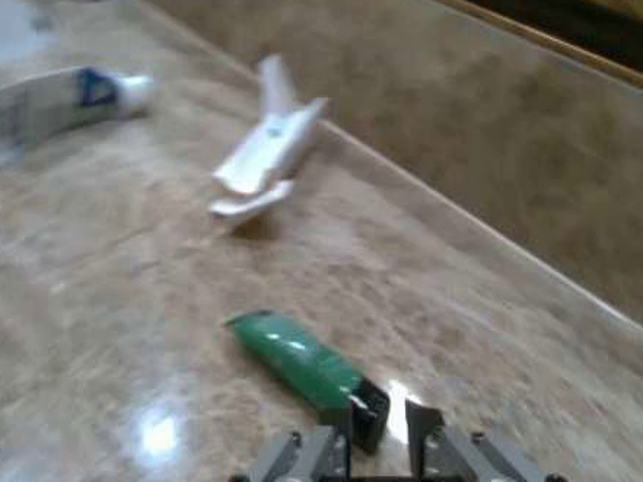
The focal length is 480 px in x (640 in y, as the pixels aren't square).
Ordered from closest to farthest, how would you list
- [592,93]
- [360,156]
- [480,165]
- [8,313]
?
[8,313], [592,93], [480,165], [360,156]

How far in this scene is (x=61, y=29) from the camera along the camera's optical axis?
61.6cm

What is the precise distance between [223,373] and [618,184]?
296mm

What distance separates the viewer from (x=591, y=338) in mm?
331

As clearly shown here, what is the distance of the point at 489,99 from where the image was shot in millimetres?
394

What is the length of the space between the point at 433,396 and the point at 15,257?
0.27m

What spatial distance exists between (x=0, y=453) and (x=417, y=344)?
22.7 centimetres

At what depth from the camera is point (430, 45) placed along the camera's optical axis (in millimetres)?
421

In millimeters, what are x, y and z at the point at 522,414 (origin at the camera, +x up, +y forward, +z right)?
(-79, 275, 121)

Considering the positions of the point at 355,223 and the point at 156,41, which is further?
the point at 156,41

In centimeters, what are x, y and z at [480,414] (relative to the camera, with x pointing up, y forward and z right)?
(-7.7, 27.1, 9.4)

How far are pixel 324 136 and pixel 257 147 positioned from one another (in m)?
0.10

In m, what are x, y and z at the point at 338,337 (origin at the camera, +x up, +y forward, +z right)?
(-0.046, 0.302, 0.011)

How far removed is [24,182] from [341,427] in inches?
12.51

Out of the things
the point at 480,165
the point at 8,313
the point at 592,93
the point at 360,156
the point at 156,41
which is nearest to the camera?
the point at 8,313

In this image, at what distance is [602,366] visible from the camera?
0.31 meters

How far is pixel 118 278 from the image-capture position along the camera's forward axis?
1.031 feet

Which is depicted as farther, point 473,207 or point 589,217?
point 473,207

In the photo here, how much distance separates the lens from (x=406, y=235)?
1.299ft

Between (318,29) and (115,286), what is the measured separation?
0.992 feet

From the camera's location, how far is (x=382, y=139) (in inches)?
18.85

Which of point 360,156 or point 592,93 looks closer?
point 592,93

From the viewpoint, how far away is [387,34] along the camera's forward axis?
0.45 metres
